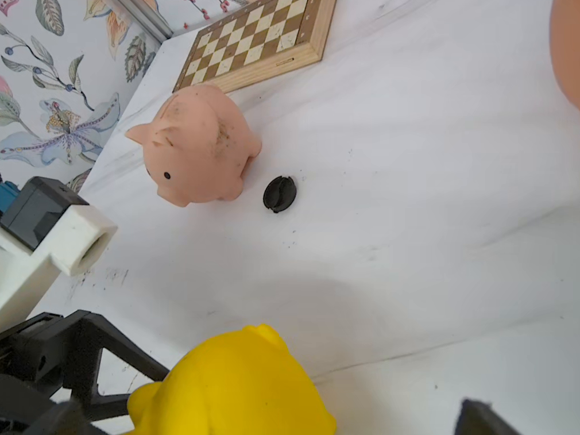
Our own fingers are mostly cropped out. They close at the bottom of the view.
the loose black plug at x=279, y=193 lateral offset from jaws (cm; count left as positive)	-1.0
remaining stroke from the gripper tips to the loose black plug at x=279, y=193 (cm)	27.8
lateral correction for the pink pig at x=200, y=146	left
the pink pig at x=200, y=146 camera range (cm)	36.3
